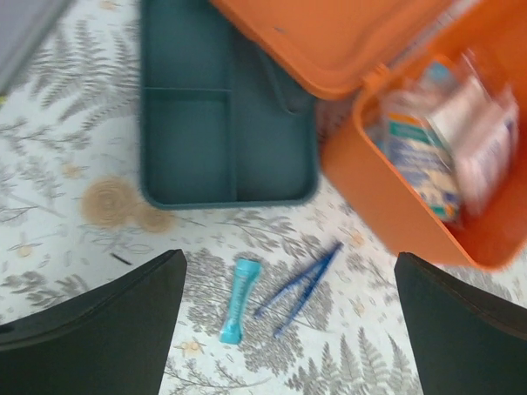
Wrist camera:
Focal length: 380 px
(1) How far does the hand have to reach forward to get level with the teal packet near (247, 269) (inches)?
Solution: Roughly 4 inches.
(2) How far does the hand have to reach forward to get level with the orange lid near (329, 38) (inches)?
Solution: Roughly 8 inches.
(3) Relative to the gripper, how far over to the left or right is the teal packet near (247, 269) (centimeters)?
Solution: 4 centimeters to the left, more or less.
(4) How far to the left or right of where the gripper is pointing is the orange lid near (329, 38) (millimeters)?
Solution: I'd say 27 millimeters to the right.
